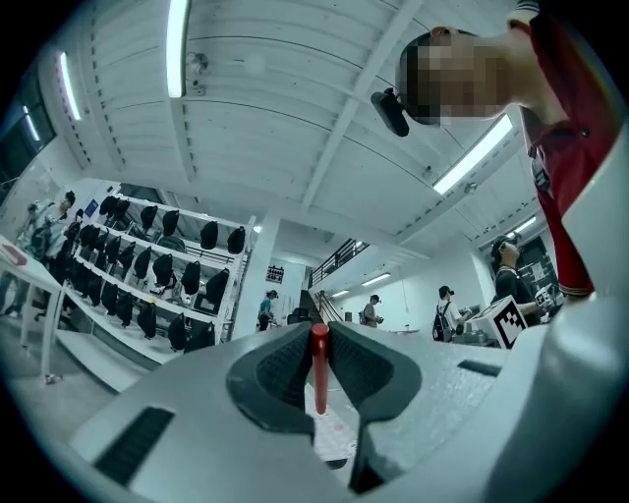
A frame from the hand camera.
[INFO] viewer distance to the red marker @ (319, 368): 0.10 meters
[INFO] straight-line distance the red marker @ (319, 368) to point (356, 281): 5.37 meters
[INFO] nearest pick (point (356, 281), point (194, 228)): point (194, 228)
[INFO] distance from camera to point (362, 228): 2.67 meters
